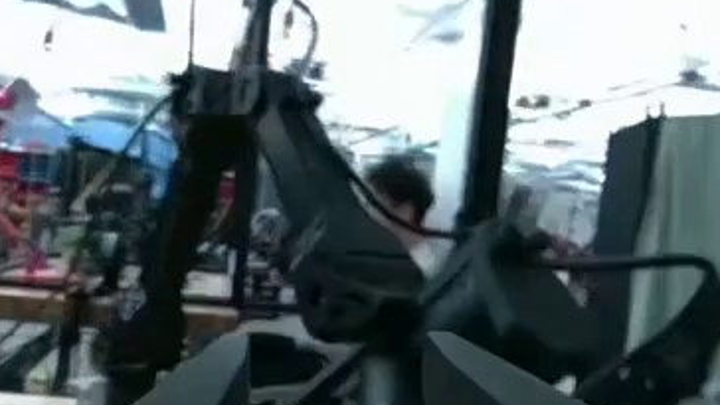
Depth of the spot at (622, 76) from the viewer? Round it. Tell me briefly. From the lens, the spot at (622, 76) is about 453cm away.
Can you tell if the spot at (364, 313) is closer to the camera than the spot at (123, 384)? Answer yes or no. Yes
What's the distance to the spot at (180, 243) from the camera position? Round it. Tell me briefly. Along the camera's viewing axis, the spot at (180, 243) is 59cm out.
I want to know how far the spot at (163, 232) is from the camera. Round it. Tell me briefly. The camera sees the spot at (163, 232) at a depth of 59cm.
